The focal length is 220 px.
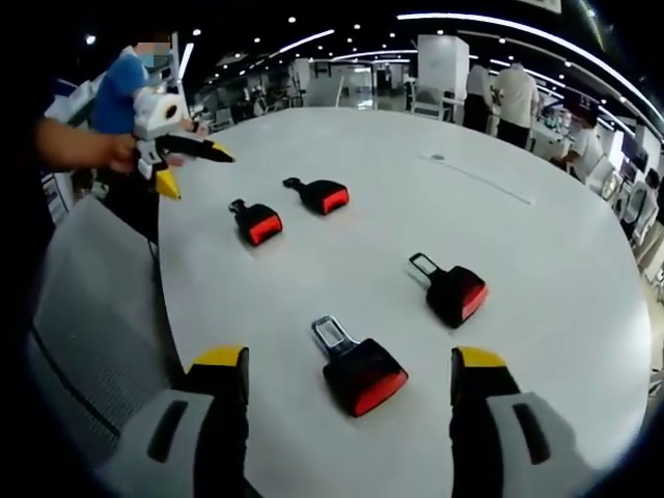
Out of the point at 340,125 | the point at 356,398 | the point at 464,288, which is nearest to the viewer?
the point at 356,398

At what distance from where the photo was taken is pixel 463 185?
36.5 cm

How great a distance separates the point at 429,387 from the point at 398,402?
27 mm

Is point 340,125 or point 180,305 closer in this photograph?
point 180,305

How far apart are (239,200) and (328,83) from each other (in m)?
1.587

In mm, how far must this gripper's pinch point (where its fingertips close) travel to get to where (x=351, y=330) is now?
62

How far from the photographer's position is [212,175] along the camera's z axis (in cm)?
51.3

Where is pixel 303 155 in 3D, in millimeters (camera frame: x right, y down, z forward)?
(-95, -258, 521)

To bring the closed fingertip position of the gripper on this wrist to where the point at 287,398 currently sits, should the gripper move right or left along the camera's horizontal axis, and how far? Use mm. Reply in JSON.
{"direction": "left", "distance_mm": 46}

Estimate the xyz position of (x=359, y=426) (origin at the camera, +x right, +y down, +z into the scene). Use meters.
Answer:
(0.014, 0.128, 0.126)

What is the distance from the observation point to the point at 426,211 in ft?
1.005

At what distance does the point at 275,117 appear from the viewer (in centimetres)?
119.6

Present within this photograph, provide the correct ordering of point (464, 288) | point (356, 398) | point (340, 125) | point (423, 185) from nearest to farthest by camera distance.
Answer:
point (356, 398) → point (464, 288) → point (423, 185) → point (340, 125)

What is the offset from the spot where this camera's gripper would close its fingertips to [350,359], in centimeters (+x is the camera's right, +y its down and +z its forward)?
(0.3, 1.3, 1.8)

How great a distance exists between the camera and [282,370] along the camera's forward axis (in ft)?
0.532

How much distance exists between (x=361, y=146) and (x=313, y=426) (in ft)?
1.933

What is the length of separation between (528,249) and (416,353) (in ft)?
0.788

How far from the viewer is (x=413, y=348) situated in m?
0.168

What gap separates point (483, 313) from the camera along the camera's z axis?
0.591 ft

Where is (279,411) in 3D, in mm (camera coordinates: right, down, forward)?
(-48, 124, 137)

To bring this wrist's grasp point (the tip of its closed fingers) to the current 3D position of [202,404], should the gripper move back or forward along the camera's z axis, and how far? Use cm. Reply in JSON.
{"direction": "back", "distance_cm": 7.8}

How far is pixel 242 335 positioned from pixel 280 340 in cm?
4.1

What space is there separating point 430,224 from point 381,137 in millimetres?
452

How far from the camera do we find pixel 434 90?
219.8 cm

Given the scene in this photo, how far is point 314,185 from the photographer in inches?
12.90

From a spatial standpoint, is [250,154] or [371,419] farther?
[250,154]

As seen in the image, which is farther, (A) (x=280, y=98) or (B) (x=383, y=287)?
(A) (x=280, y=98)
